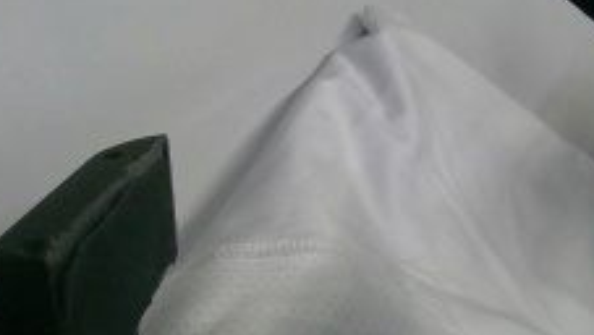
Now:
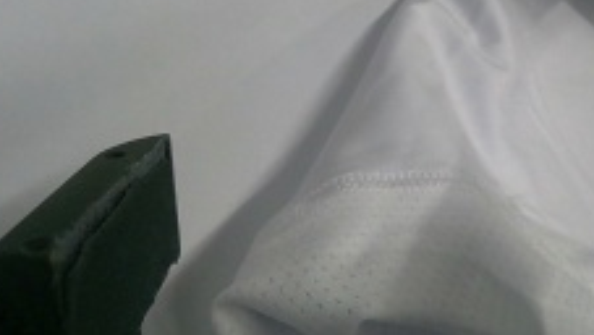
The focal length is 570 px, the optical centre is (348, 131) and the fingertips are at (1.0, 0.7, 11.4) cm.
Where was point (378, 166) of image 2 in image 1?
[251, 237]
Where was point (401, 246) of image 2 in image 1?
[256, 314]
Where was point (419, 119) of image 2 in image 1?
[299, 191]
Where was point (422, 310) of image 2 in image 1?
out of view
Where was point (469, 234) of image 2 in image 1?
[326, 300]
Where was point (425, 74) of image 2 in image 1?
[317, 148]
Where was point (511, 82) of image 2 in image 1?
[413, 152]
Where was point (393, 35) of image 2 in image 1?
[296, 110]
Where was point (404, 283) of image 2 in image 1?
out of view
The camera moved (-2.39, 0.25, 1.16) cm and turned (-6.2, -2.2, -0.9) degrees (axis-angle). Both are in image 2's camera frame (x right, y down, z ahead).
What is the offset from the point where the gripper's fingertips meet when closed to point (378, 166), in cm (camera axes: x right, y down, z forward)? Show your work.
In image 1: (251, 237)
Lens distortion: small
With the camera's turn undone = (251, 237) rotated by (6.2, 2.2, 0.9) degrees = (273, 172)
Shift in x = 273 - 378 = -105 px
Pixels from centre = 273 - 348 = -75 px
Depth = (focal length * move right - pixels from centre * move ahead) / shift = (570 * (-2.39) - (-75) * 1.16) / (-105) = (-1362.3 - (-87)) / (-105) = -1275.3 / (-105) = 12.1 cm
Right of the camera = (x - centre x) * depth / focal length = (378 - 348) * 12.1 / 570 = 0.6 cm
Down from the camera = (y - centre y) * depth / focal length = (166 - 131) * 12.1 / 570 = 0.7 cm
From the fingertips = (right, down, depth) - fingertips = (0.6, 0.7, 12.1) - (1.0, 0.7, 11.4) = (-0.4, 0.0, 0.7) cm
Would closing now pinch that exact spot? maybe
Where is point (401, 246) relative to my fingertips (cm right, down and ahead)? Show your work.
In image 1: (256, 314)
Lens distortion: small
With the camera's turn undone = (256, 314) rotated by (6.2, 2.2, 0.9) degrees = (278, 246)
Shift in x = 278 - 401 = -123 px
Pixels from centre = 278 - 348 = -70 px
Depth = (focal length * move right - pixels from centre * move ahead) / shift = (570 * (-2.39) - (-70) * 1.16) / (-123) = (-1362.3 - (-81.2)) / (-123) = -1281.1 / (-123) = 10.4 cm
Right of the camera = (x - centre x) * depth / focal length = (401 - 348) * 10.4 / 570 = 1.0 cm
Down from the camera = (y - centre y) * depth / focal length = (246 - 131) * 10.4 / 570 = 2.1 cm
From the fingertips = (right, down, depth) - fingertips = (1.0, 2.1, 10.4) - (1.0, 0.7, 11.4) = (0.0, 1.4, -1.0) cm
Would closing now pinch that exact spot? maybe
